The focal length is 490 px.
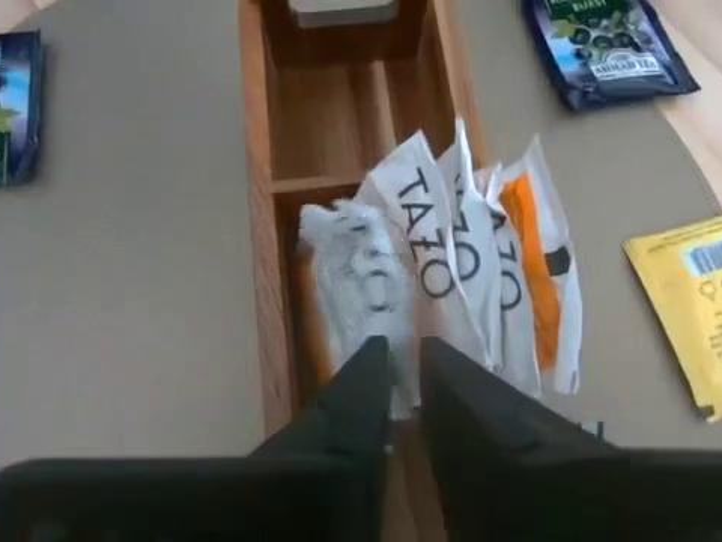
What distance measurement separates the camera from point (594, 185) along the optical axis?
21.2cm

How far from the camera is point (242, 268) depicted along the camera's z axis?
20.0 centimetres

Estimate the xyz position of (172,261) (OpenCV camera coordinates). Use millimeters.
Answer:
(-78, -4, 201)

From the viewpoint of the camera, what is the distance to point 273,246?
15.1cm

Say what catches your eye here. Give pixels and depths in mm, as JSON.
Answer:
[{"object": "white tea", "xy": [448, 256], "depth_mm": 119}, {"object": "box", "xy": [263, 226], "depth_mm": 153}]

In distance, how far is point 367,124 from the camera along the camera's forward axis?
0.687 ft

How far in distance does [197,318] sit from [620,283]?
6.79 inches

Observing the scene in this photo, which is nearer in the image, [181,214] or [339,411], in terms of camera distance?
[339,411]

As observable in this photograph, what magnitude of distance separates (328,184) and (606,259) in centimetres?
12.4

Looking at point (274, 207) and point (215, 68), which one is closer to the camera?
point (274, 207)

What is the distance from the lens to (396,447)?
0.174 metres

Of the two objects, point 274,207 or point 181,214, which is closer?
point 274,207

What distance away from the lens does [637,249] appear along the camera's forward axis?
20.1cm

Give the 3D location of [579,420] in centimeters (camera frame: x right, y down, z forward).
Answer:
(8.3, 5.7, 18.5)

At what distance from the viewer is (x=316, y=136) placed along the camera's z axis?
208 mm

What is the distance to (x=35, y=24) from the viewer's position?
0.231 meters

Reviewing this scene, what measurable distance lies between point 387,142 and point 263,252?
85mm

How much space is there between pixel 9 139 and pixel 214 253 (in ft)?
0.336
